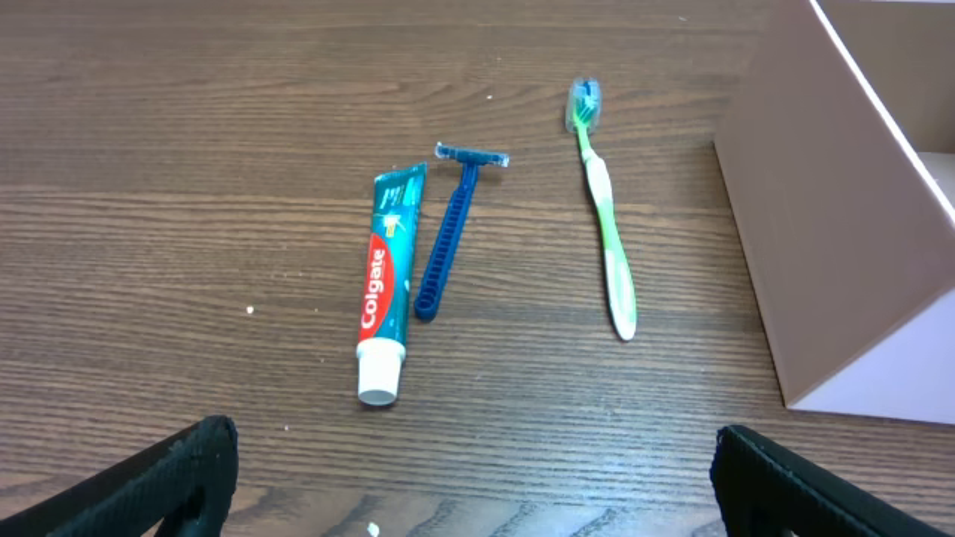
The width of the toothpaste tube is 2.0 centimetres.
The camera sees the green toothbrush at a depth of 31.1 centimetres.
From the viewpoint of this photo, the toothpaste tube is 26.8 centimetres away.
